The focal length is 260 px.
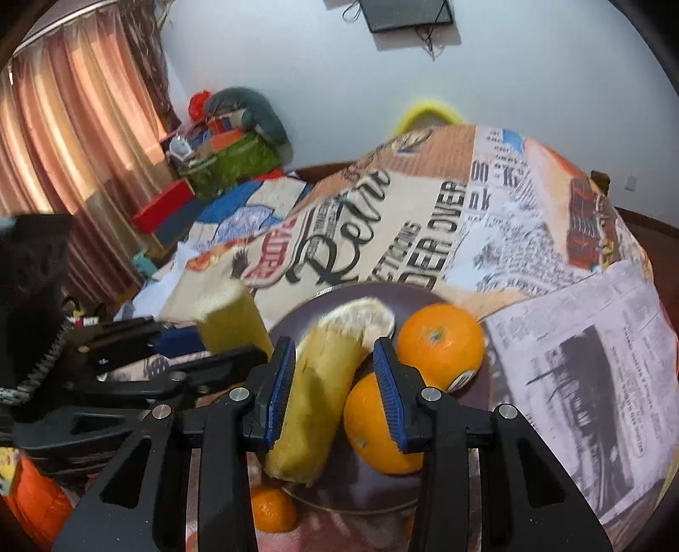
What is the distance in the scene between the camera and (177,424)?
0.064 m

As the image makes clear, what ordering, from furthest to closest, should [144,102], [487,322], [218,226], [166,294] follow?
1. [144,102]
2. [218,226]
3. [166,294]
4. [487,322]

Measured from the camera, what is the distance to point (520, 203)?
0.995ft

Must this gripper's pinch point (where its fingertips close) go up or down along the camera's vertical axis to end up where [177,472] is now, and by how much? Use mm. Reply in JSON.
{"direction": "down", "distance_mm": 18}

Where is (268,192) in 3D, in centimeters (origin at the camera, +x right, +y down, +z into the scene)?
(-23.6, -33.4, 92.4)

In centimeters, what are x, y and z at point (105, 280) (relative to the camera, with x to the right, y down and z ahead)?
(-148.1, -0.7, 124.4)

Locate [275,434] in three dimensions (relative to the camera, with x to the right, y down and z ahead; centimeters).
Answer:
(-1.7, 4.7, 6.9)

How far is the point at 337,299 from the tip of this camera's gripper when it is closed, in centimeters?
11.2

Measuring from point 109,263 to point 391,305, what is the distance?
181.3cm

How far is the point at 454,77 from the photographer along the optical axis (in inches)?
33.33

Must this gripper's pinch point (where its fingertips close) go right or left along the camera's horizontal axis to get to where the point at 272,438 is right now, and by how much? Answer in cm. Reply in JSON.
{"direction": "left", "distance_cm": 1.9}

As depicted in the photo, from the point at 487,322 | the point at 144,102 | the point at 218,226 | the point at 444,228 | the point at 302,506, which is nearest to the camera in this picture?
the point at 302,506

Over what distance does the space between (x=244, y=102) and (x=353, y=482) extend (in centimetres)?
168.9

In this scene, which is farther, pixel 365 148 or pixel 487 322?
pixel 365 148

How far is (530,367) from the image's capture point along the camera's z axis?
0.151 meters

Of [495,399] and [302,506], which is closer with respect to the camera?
[302,506]

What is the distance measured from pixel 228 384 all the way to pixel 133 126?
194.3cm

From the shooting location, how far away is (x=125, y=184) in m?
1.247

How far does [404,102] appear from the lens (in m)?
1.056

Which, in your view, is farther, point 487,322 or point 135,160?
point 135,160

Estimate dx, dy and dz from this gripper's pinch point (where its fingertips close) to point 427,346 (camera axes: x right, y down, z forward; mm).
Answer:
(59, 3, 23)

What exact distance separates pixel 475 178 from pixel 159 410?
0.466m

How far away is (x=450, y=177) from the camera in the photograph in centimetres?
37.5

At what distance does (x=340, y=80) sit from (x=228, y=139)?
716 mm

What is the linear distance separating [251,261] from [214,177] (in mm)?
1312

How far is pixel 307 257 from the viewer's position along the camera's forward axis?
0.332 m

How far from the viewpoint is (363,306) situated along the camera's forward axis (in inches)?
8.64
